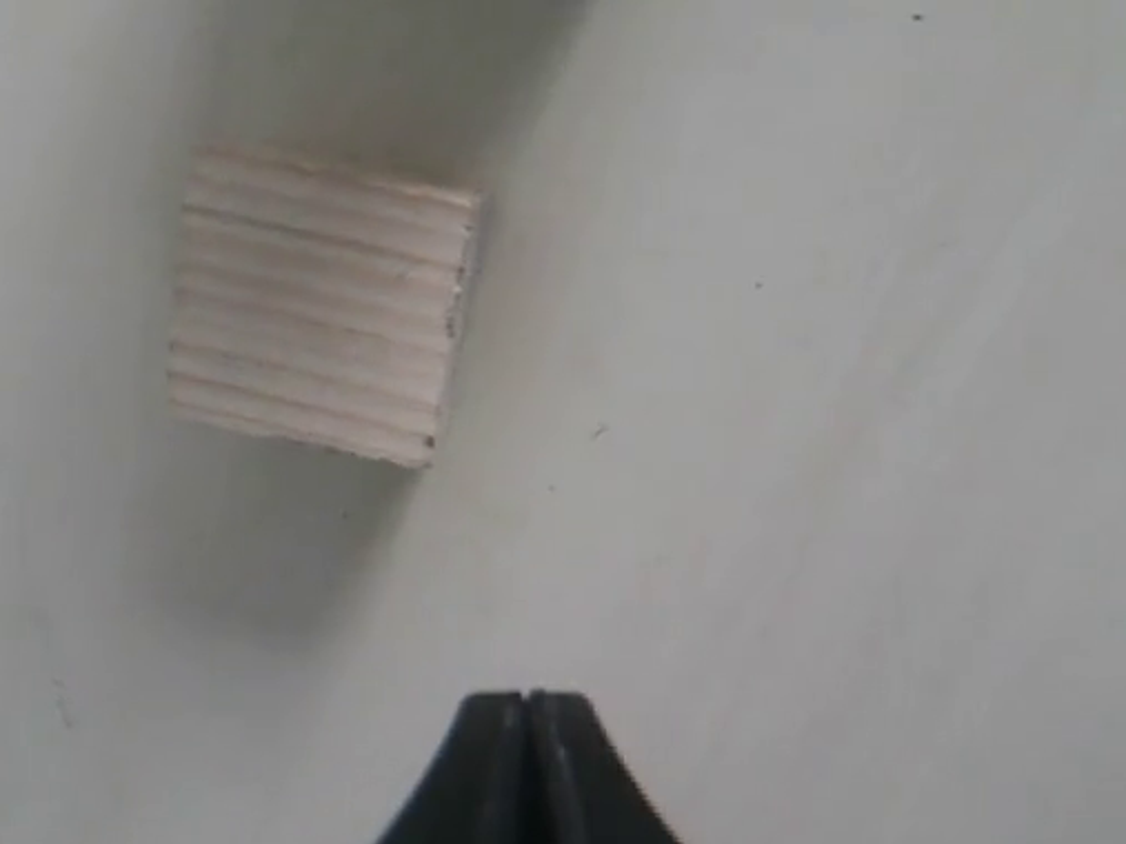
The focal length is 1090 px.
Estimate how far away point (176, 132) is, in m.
0.233
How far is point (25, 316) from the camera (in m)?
0.245
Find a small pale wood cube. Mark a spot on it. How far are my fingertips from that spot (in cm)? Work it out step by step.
Where the fingertips would meet: pixel (539, 775), depth ≈ 12.0 cm
Small pale wood cube: pixel (323, 276), depth ≈ 19.1 cm
Ahead = object depth - fingertip depth = 19.1 - 12.0 = 7.1 cm
Right of the fingertips ≈ -3.7 cm
Down from the fingertips ≈ -6.8 cm
Straight-line distance = √(ahead² + right² + down²) = √(7.1² + (-3.7)² + (-6.8)²) = 10.5 cm
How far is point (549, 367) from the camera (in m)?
0.245
